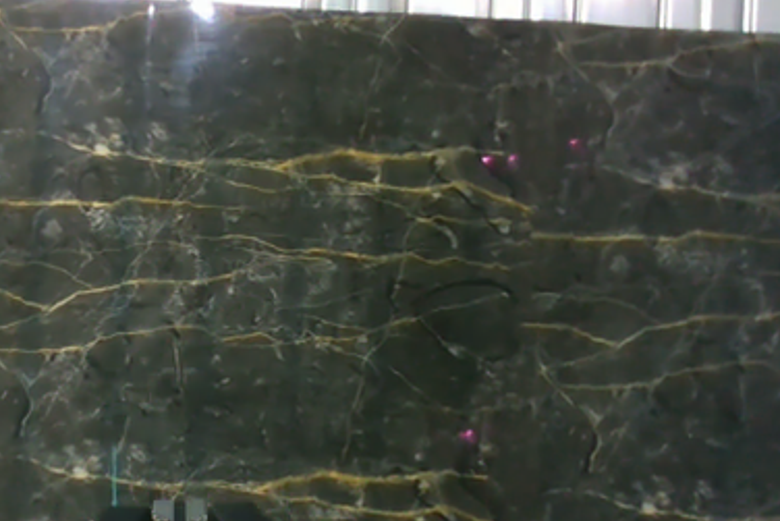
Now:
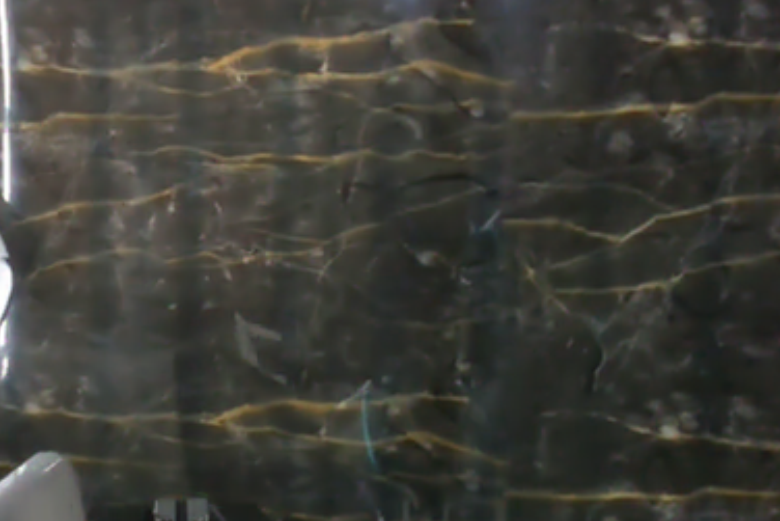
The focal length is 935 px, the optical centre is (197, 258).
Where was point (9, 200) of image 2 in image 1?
out of view
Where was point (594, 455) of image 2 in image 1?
[18, 491]
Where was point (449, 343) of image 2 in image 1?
out of view
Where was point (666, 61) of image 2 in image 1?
[89, 165]
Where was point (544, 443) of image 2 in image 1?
out of view
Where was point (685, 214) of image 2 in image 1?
[98, 290]
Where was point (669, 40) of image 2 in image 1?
[91, 149]
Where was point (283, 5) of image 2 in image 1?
out of view
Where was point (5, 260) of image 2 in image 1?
out of view
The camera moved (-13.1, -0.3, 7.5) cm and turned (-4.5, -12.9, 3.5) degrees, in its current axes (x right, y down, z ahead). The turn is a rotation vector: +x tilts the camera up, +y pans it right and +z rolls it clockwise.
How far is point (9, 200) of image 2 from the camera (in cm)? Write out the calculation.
Same point in image 1: out of view, so can't triangulate
Estimated depth ≈ 40.4 cm
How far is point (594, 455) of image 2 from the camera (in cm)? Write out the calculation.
Same point in image 1: (18, 491)
Lens distortion: small
With the camera's turn undone = (18, 491) rotated by (4.5, 12.9, -3.5) degrees = (244, 415)
Parallax in x = 244 − 594 = -350 px
Pixels from centre = 244 − 197 = 47 px
Depth = (focal length × move right − pixels from centre × move ahead) ÷ parallax = (935 × (-13.1) − 47 × 7.5) ÷ (-350) = (-12248.5 − 352.5) ÷ (-350) = -12601 ÷ (-350) = 36.0 cm
